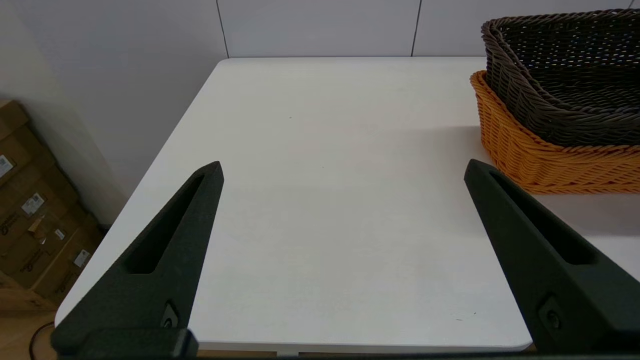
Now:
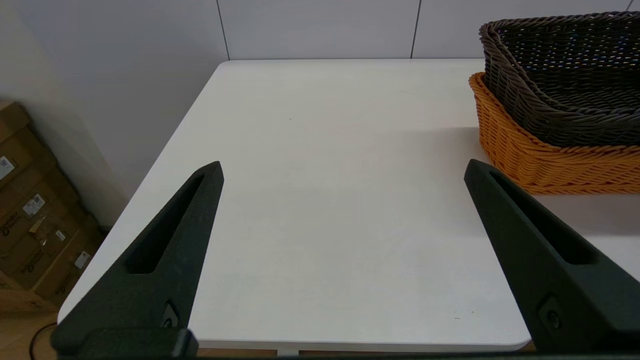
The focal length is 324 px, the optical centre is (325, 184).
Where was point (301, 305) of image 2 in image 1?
[301, 305]
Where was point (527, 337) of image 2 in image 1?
[529, 339]
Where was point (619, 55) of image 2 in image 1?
[622, 53]
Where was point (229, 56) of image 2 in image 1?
[228, 54]
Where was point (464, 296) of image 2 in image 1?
[465, 296]
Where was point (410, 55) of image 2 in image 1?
[411, 53]
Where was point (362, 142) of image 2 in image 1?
[362, 141]
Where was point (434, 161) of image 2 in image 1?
[435, 160]
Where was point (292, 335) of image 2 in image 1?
[291, 336]
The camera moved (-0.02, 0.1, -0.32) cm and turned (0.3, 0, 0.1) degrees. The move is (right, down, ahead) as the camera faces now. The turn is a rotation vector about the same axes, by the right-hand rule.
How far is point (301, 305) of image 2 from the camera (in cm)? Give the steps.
In image 1: (301, 305)
Lens distortion: small
Without the rotation = (301, 305) rotated by (-0.3, 0, -0.1) degrees = (301, 307)
Parallax in y = 307 − 305 = 2 px, too small to triangulate
Estimated depth ≈ 29.1 cm
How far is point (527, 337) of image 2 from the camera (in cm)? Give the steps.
In image 1: (529, 339)
Lens distortion: small
Without the rotation = (529, 339) rotated by (-0.3, 0, -0.1) degrees = (530, 341)
Parallax in y = 341 − 337 = 4 px, too small to triangulate
Estimated depth ≈ 26.9 cm
